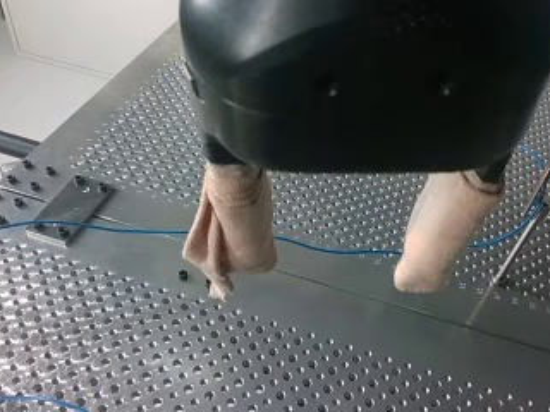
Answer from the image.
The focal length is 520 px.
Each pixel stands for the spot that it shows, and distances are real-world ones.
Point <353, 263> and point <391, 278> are 4.6 cm apart.
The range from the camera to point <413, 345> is 52.1 cm.
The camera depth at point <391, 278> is 58.0 cm.
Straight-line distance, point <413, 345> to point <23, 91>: 178.8 cm.
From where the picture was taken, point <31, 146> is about 72.5 cm away.
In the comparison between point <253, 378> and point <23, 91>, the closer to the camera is point <253, 378>.
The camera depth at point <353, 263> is 59.4 cm.
